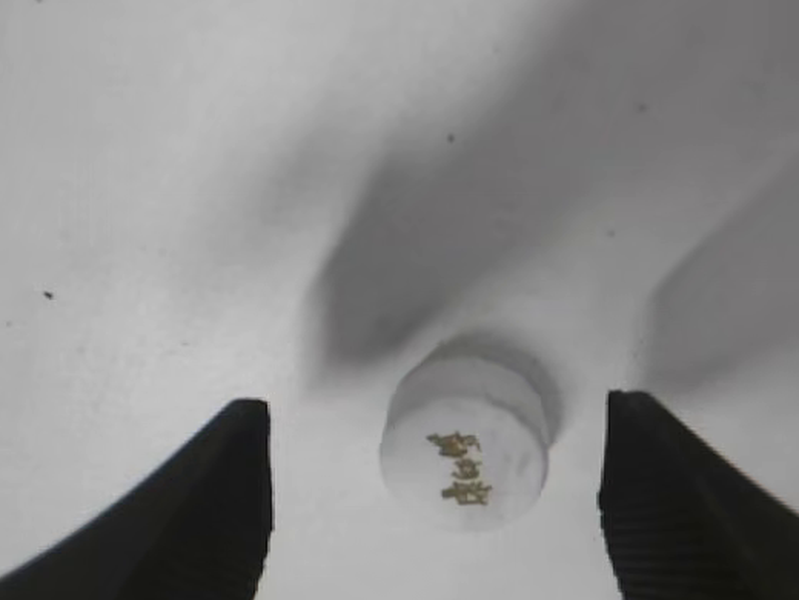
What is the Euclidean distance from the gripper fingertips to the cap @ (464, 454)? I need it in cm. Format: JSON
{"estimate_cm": 0.4}

